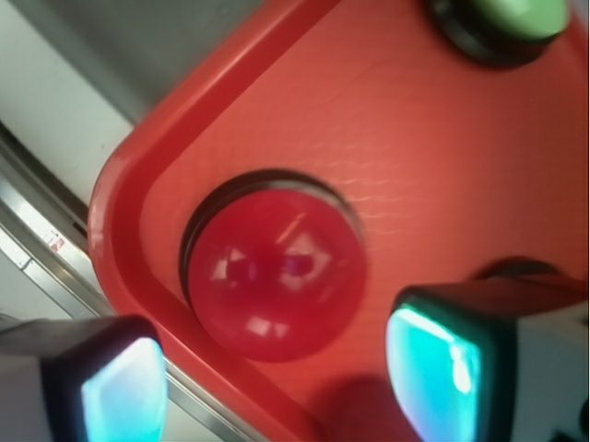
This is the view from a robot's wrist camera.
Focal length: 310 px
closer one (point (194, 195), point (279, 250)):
point (279, 250)
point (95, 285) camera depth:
12.8cm
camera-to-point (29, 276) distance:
12.2cm
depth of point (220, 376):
13.6cm
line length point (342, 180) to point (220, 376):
10.7cm
